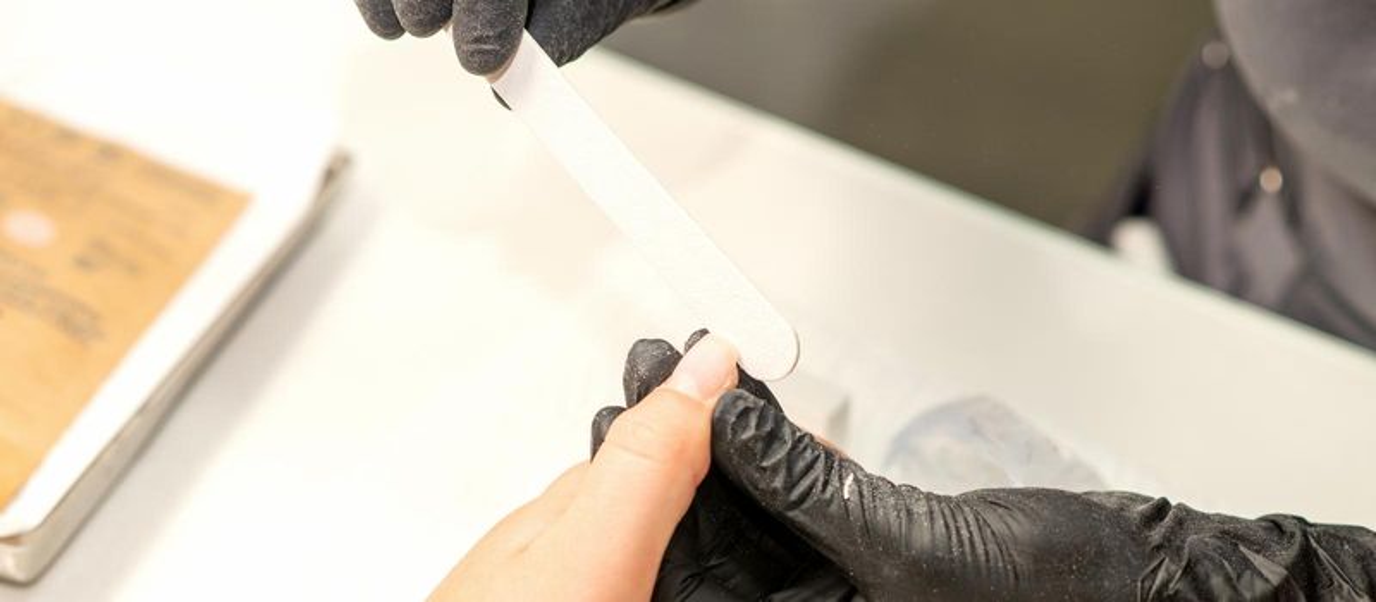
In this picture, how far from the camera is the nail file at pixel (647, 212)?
Maybe 53.0 centimetres.
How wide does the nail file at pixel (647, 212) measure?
About 1.7 centimetres.
